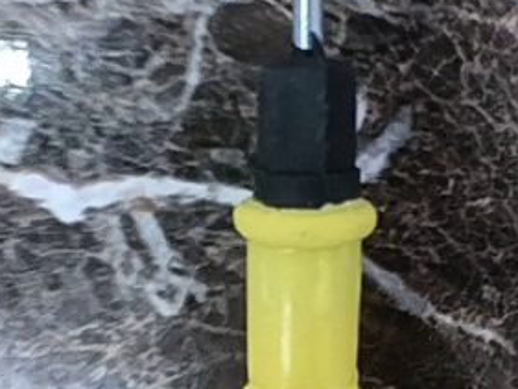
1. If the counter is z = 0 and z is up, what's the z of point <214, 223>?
0.0 cm
